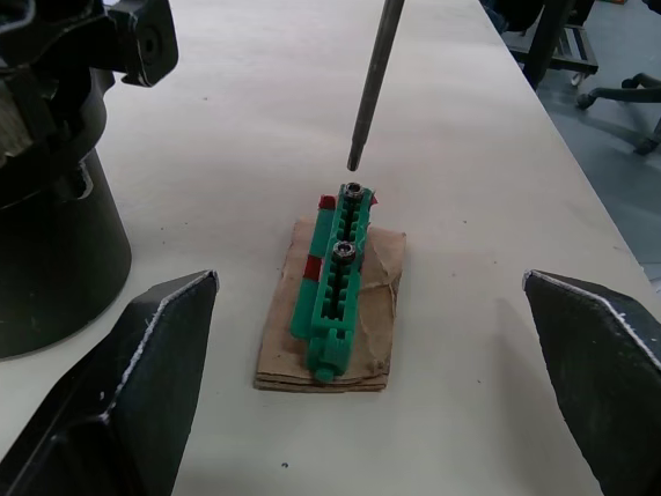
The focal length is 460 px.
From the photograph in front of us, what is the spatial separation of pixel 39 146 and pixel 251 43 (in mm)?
157

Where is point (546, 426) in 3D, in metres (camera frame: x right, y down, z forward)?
(0.043, 0.036, 0.090)

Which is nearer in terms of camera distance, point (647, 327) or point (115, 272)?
point (647, 327)

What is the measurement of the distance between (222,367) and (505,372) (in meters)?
0.060

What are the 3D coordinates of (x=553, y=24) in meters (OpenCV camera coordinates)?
(0.350, -0.351, 0.717)

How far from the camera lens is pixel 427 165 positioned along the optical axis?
14.9 centimetres

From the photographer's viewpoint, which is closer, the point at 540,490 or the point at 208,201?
the point at 540,490

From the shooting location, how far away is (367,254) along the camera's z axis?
0.115 meters

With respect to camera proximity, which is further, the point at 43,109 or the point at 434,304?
the point at 434,304

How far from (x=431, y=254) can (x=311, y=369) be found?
4.7 centimetres

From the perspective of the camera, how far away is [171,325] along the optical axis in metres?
0.073

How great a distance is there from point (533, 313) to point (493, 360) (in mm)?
13

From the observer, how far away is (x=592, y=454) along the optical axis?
72mm

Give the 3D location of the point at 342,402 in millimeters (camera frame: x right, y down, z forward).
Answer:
(2, 31, 91)

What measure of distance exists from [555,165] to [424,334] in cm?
9.1

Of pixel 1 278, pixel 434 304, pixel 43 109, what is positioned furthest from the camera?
pixel 434 304

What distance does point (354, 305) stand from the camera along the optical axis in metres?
0.092

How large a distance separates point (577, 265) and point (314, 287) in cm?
7.4

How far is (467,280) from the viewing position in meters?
0.115

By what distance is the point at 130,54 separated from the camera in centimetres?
7.1

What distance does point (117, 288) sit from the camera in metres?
0.106

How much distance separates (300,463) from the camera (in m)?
0.082

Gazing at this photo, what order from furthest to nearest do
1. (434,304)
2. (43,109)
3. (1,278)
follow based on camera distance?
(434,304)
(1,278)
(43,109)
